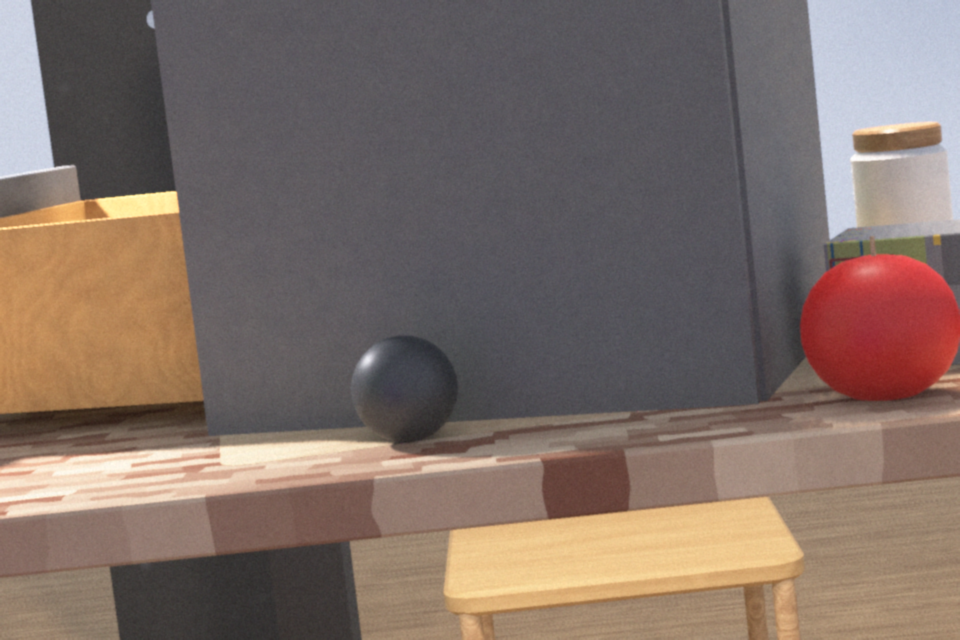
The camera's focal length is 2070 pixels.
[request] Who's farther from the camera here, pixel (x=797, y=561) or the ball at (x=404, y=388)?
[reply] pixel (x=797, y=561)
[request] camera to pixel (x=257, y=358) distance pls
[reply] 117.8 cm
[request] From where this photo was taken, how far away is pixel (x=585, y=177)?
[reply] 110.5 cm
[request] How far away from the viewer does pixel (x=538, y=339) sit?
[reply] 112.7 cm
